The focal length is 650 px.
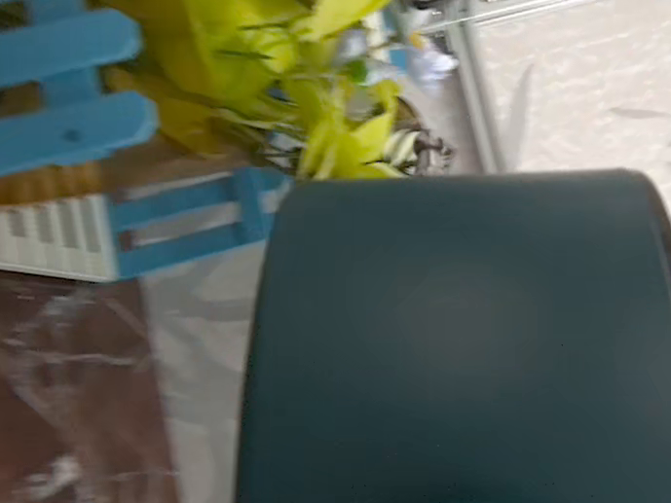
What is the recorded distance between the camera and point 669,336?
2.70 inches

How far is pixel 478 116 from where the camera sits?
2.364ft

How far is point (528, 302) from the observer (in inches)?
2.90

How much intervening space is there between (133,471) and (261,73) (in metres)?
0.361

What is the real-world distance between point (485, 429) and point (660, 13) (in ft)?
2.641

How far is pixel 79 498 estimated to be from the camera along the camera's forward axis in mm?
513

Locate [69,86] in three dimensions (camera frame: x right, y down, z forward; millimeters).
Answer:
(-109, -67, 316)

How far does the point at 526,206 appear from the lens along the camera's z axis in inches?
3.27

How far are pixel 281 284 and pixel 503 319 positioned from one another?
1.07 inches

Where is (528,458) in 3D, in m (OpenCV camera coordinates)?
(0.021, 0.021, 0.069)

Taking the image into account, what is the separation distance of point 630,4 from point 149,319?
2.059 feet

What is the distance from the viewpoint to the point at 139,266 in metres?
0.611

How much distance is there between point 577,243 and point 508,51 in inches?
28.51

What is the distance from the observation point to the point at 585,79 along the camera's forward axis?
28.60 inches

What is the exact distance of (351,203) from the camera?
0.292ft

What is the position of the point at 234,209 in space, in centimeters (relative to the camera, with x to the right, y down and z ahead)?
(-8.2, -3.6, 62.5)

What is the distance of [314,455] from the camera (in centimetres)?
7.4

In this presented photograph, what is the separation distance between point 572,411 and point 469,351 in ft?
0.042
